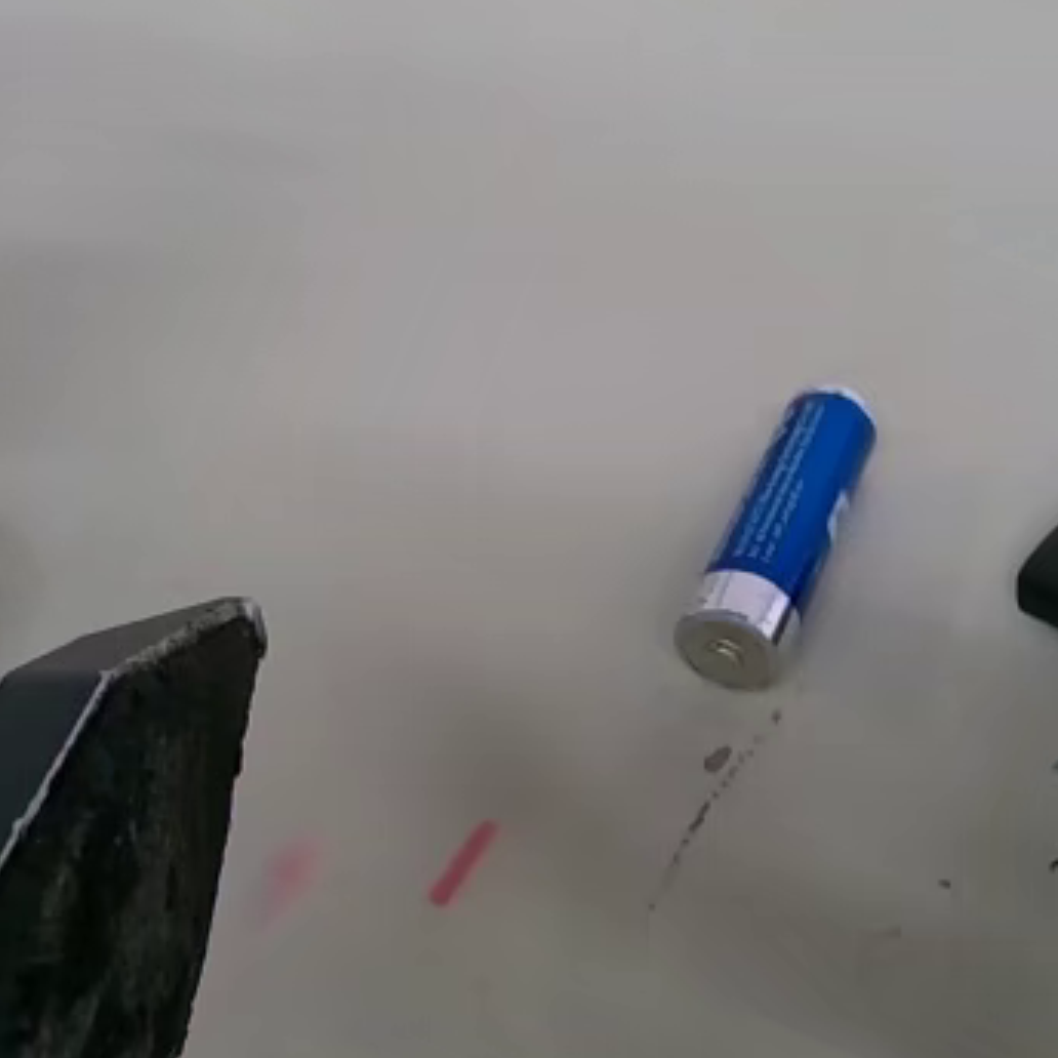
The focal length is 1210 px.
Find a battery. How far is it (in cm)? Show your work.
Pixel: (736, 632)
Opposite edges: (736, 513), (827, 558)
Span in pixels = √((827 - 736)² + (558 - 513)²) = 102 px
Physical span ≈ 1.3 cm
Distance = focal length × physical span / span in pixels = 1210 × 1.3 / 102 = 15.4 cm
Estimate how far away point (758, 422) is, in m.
0.184
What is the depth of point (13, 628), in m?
0.166
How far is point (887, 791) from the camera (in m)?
0.137
